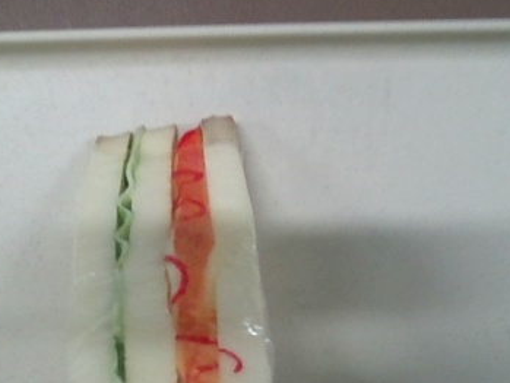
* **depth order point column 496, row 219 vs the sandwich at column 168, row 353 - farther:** Point column 496, row 219
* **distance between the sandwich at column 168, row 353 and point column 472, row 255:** 12.3 centimeters
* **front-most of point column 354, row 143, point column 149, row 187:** Point column 149, row 187
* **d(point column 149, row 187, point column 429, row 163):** 9.8 centimeters
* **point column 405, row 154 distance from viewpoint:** 20.1 centimeters
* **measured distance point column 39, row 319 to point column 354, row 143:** 12.5 centimeters
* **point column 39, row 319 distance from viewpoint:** 19.2 centimeters
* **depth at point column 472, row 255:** 20.4 centimeters
